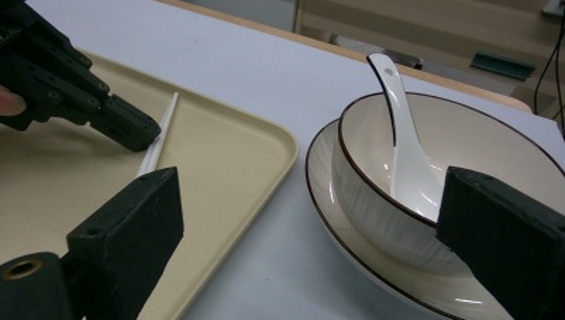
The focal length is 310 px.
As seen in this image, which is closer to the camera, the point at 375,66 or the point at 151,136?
the point at 375,66

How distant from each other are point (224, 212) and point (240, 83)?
18.0 cm

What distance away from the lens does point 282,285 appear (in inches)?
6.49

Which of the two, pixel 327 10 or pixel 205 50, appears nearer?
pixel 205 50

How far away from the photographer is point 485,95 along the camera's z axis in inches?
17.28

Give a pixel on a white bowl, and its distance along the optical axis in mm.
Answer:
(479, 134), 187 mm

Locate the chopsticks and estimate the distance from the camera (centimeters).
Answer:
(158, 143), 23.3 centimeters

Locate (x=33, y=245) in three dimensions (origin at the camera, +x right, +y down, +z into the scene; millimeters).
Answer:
(-131, 45, 160)

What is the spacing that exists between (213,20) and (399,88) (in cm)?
38.4

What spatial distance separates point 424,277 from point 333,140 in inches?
4.33

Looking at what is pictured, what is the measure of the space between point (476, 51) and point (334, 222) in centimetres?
131.2

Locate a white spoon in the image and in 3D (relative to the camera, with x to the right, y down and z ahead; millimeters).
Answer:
(409, 162), at (76, 2, 183)

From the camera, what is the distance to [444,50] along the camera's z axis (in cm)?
122.2

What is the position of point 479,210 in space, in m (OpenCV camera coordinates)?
(0.052, 0.013, 0.079)

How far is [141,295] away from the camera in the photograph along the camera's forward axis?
0.070 m

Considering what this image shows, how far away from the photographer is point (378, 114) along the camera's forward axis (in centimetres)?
19.4

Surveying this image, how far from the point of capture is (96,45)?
0.363 m

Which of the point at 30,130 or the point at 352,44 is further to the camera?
the point at 352,44

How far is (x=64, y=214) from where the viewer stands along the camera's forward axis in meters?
0.177

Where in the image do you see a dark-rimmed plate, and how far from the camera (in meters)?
[324, 176], 0.192 meters

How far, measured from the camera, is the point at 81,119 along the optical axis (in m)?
0.193

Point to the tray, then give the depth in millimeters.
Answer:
(233, 155), 235 millimeters
